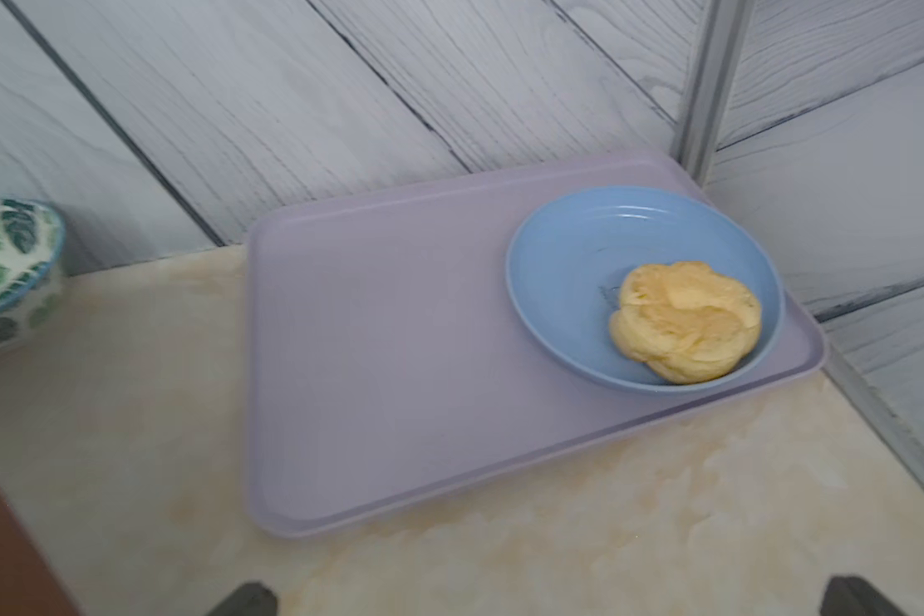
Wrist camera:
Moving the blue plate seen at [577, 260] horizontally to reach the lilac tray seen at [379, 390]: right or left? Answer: Left
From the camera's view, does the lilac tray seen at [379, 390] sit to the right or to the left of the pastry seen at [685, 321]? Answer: Left
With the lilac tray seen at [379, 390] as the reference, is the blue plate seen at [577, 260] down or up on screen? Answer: Up
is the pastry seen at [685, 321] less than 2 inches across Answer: No
